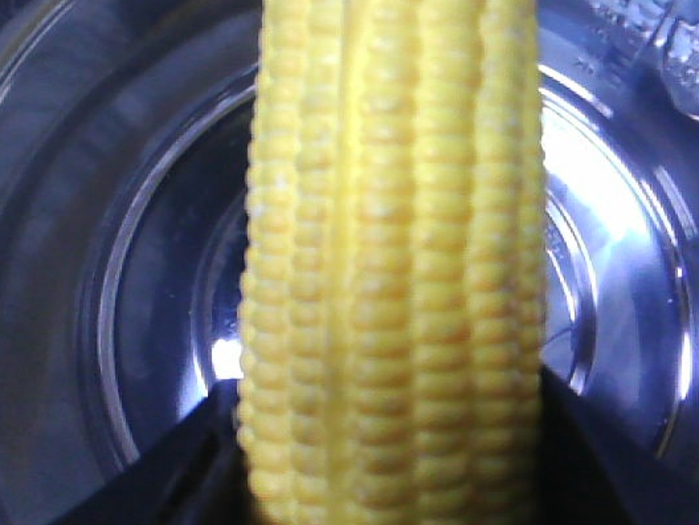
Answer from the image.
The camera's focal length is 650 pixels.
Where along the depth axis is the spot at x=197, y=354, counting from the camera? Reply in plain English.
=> The spot at x=197, y=354 appears at a camera distance of 23 centimetres.
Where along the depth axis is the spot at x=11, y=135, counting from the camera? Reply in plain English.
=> The spot at x=11, y=135 appears at a camera distance of 16 centimetres.
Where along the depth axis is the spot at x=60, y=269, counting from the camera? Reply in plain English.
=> The spot at x=60, y=269 appears at a camera distance of 19 centimetres.
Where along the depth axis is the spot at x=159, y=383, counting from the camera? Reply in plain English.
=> The spot at x=159, y=383 appears at a camera distance of 22 centimetres.
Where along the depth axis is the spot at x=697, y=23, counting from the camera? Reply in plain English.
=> The spot at x=697, y=23 appears at a camera distance of 16 centimetres.
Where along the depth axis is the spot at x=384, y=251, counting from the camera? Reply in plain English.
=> The spot at x=384, y=251 appears at a camera distance of 9 centimetres.
